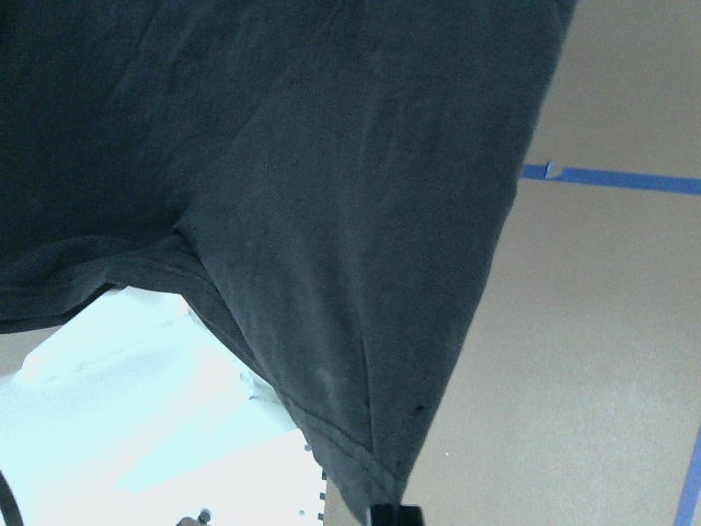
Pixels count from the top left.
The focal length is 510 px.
Relative to the camera, the point at (471, 403) sits at a depth of 0.38 meters.
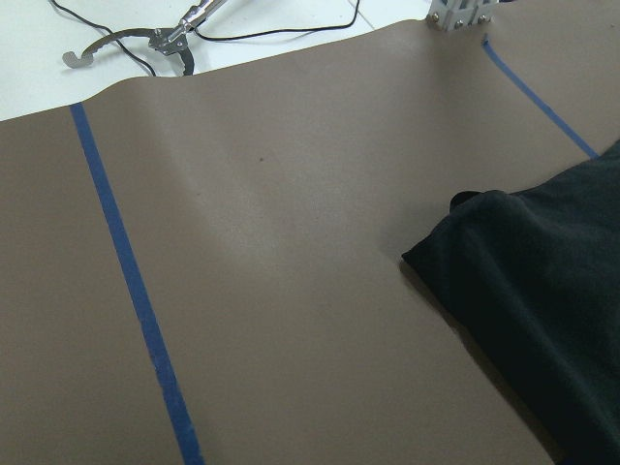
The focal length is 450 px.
Relative to the camera, the point at (567, 292) sits at a depth of 0.32 meters.
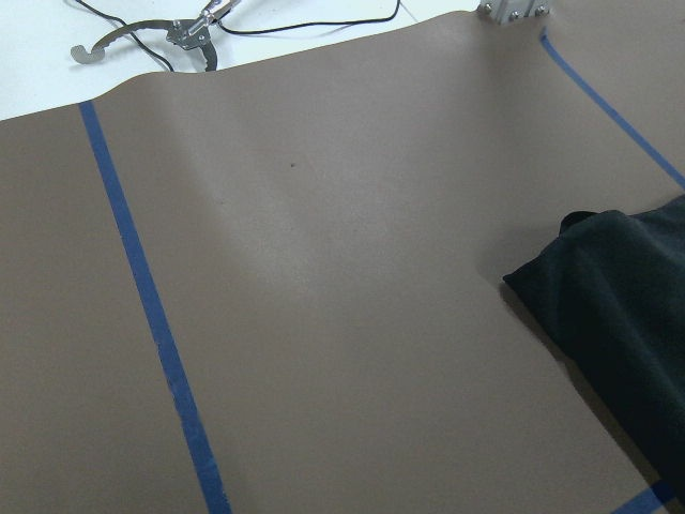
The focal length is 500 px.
Relative to the camera, the point at (557, 88) sits at a depth of 0.44 meters.
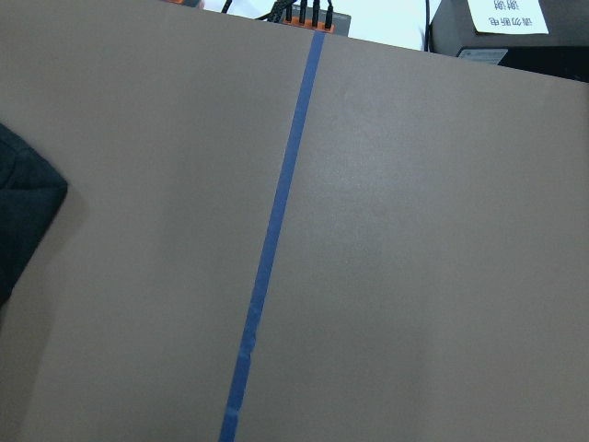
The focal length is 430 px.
Relative to the camera, the point at (179, 57) sits at a depth of 0.37 meters.
